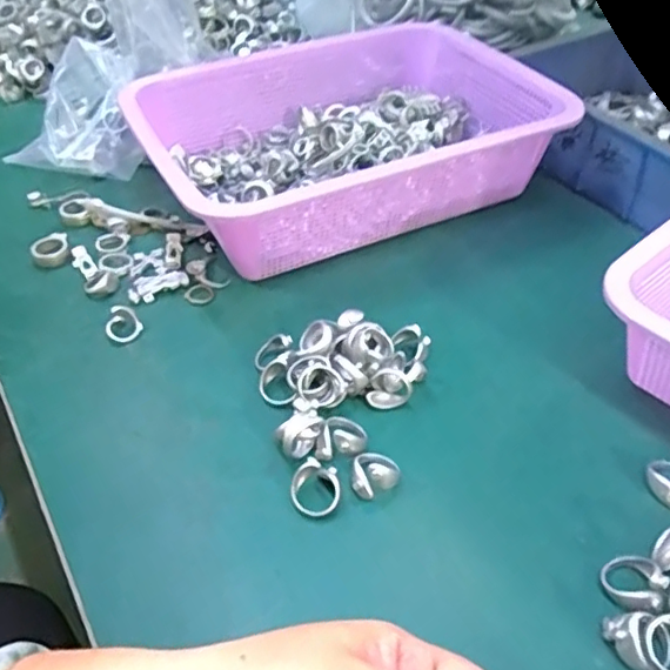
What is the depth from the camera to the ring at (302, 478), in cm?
34.2
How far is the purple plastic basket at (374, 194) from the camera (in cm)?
53.7
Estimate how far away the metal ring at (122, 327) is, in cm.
44.1
